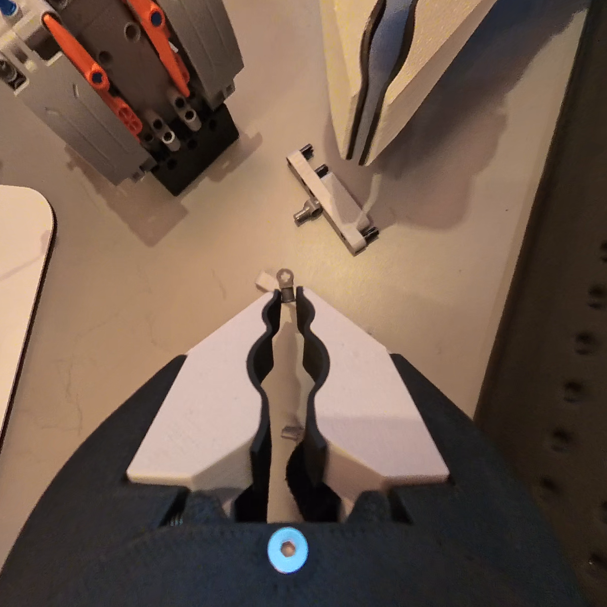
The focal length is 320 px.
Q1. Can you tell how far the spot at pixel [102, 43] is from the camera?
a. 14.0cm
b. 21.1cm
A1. a.

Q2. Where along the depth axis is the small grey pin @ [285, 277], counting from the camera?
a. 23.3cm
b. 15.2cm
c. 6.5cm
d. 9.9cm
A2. b.

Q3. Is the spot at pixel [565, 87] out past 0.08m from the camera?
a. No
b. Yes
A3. b.

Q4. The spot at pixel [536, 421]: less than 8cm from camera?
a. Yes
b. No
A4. b.

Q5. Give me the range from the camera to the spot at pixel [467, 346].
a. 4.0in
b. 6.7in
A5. b.

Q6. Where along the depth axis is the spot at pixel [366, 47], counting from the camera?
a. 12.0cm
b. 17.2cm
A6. a.

